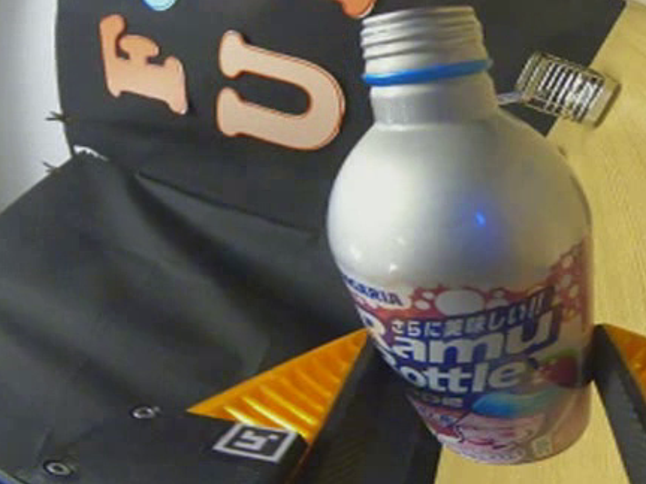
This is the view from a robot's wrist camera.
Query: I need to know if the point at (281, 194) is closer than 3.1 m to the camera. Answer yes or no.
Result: Yes
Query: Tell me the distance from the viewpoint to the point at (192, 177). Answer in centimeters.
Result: 148.7
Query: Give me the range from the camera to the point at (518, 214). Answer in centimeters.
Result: 9.6
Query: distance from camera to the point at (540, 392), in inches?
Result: 4.8
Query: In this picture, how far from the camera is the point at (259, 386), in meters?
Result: 0.126
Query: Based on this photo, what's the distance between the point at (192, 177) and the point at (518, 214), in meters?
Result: 1.478
